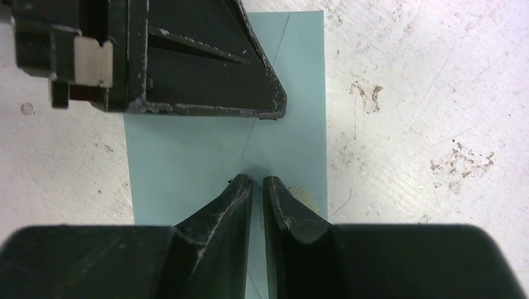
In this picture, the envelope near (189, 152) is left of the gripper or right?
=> left
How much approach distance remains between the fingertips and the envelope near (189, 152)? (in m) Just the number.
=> 0.013
